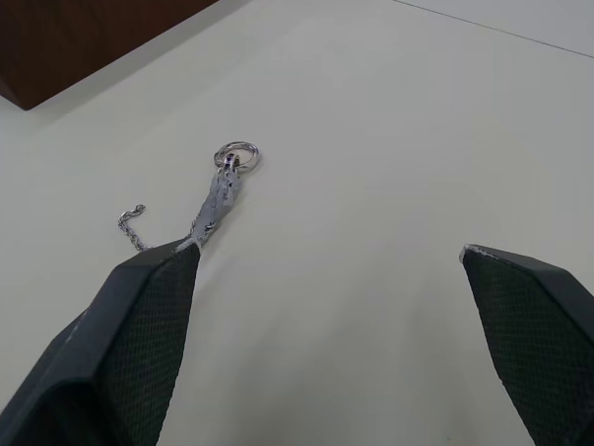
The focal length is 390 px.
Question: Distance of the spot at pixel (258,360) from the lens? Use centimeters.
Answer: 11.9 centimeters

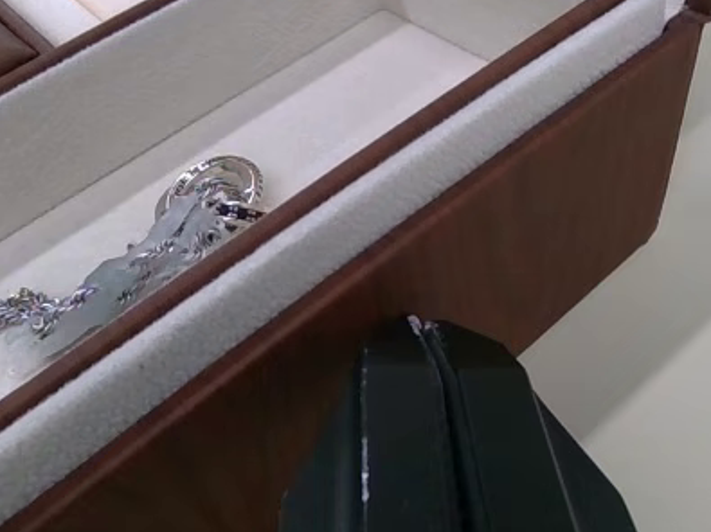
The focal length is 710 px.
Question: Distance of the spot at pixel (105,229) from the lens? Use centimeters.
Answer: 15.0 centimeters

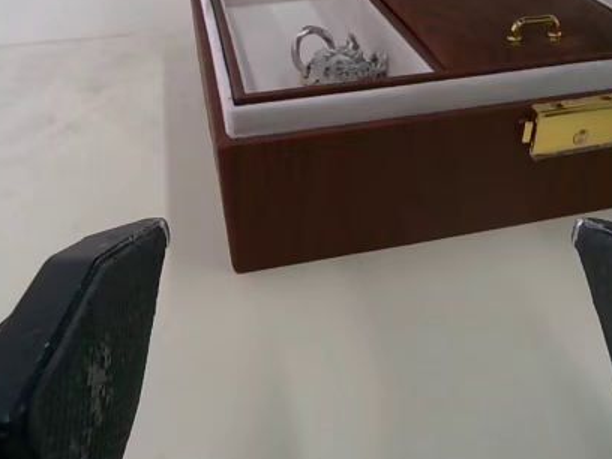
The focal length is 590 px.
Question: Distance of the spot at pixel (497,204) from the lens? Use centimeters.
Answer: 20.1 centimeters

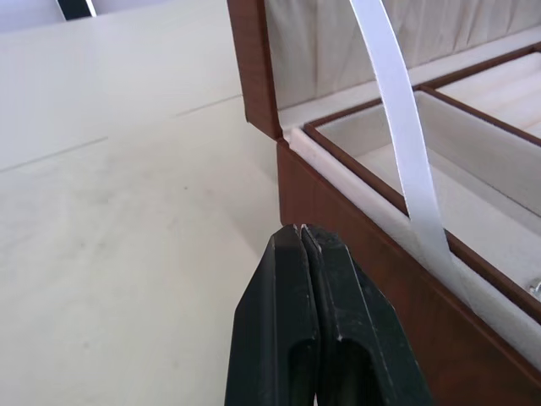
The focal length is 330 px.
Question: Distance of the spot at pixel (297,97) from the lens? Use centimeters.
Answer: 15.3 centimeters

